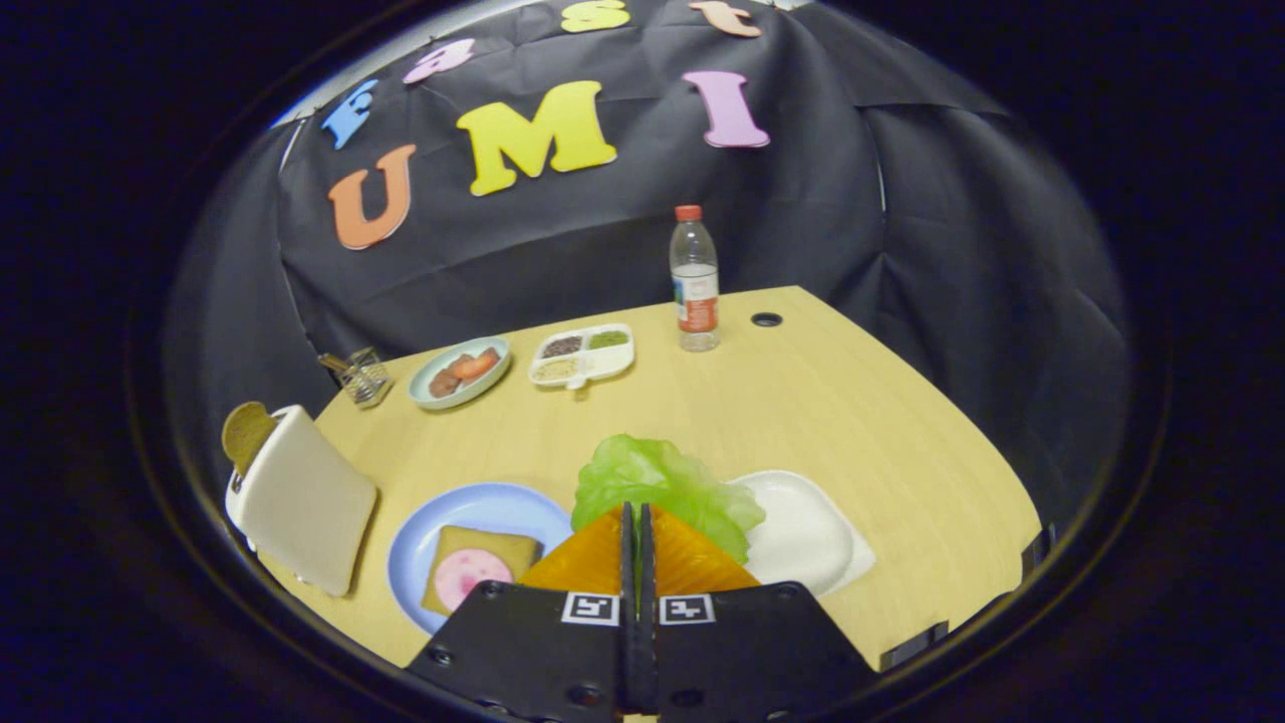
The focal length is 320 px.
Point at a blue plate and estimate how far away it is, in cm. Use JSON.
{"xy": [506, 508], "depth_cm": 24.8}
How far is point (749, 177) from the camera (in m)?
0.633
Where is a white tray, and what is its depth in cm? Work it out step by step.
Pixel: (599, 363)
Endpoints: (529, 366), (633, 349)
Apparent size = sqrt((633 - 529)**2 + (366 - 349)**2) = 105 px
Real size ~ 16.6 cm
Distance from the camera = focal length * real size / apparent size = 320 * 16.6 / 105 = 50.6 cm
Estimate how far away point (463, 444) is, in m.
0.363
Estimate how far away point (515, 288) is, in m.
0.712
